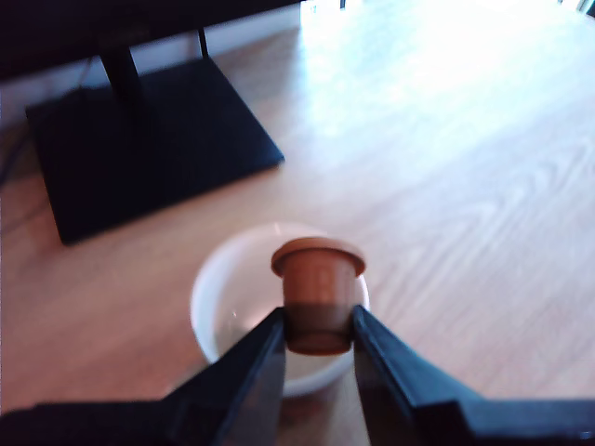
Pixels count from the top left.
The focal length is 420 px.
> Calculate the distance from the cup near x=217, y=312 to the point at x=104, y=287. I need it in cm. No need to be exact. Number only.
13
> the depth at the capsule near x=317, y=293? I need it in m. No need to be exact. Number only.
0.12
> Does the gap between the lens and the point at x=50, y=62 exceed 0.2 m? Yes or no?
Yes.
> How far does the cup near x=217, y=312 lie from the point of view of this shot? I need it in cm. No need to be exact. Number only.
21
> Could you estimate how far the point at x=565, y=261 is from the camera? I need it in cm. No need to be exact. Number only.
31
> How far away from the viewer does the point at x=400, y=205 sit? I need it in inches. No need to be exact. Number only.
13
